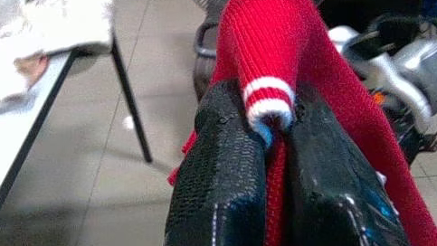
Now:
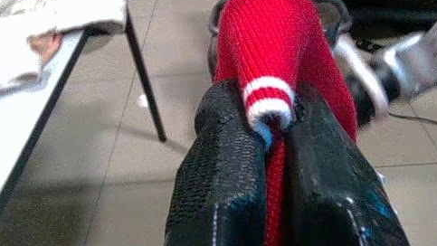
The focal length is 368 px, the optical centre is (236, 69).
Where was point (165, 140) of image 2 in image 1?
[151, 161]
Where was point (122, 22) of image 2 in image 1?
[108, 44]
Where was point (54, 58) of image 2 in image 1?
[41, 80]
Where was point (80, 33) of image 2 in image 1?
[66, 54]
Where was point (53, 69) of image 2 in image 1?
[40, 90]
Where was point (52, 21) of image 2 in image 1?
[39, 43]
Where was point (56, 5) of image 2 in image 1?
[43, 28]
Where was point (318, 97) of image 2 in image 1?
on the gripper
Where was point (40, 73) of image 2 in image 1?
[26, 95]
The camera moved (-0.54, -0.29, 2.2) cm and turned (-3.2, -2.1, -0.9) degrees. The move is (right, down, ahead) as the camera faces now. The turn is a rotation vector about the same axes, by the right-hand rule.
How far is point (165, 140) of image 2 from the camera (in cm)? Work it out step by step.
Same point in image 1: (151, 161)
Lens distortion: small
With the camera's turn undone = (151, 161) rotated by (3.2, 2.1, 0.9) degrees = (165, 138)
Parallax in y = 138 - 140 = -2 px, too small to triangulate
Estimated depth ≈ 134.7 cm
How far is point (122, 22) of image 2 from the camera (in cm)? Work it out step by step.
Same point in image 1: (108, 44)
Lens distortion: small
With the camera's turn undone = (108, 44) rotated by (3.2, 2.1, 0.9) degrees = (123, 22)
Parallax in x = 123 - 122 = 1 px, too small to triangulate
Estimated depth ≈ 58.8 cm
